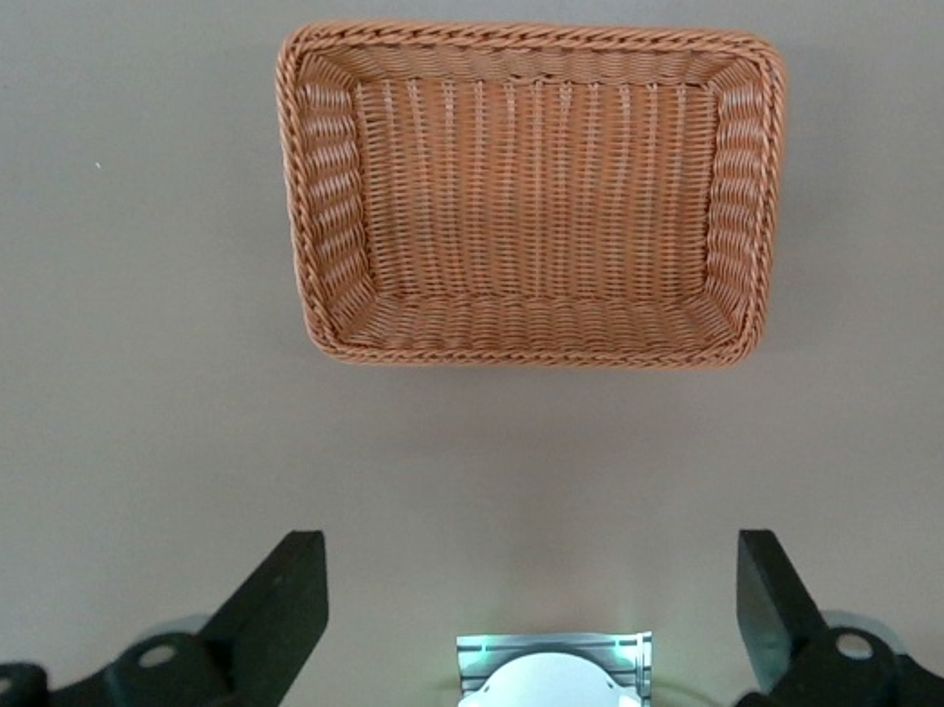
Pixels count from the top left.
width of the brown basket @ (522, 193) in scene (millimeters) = 240
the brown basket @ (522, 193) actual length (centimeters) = 34
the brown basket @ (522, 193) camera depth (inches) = 22
